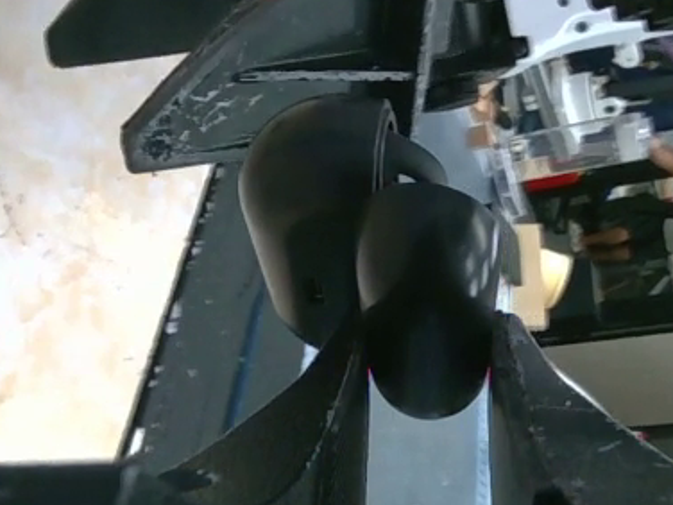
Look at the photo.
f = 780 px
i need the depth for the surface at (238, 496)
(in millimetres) 71
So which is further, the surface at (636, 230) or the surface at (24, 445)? surface at (636, 230)
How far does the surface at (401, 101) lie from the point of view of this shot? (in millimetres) 221
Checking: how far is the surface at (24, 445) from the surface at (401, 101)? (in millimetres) 194
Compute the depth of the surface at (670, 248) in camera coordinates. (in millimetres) 4528
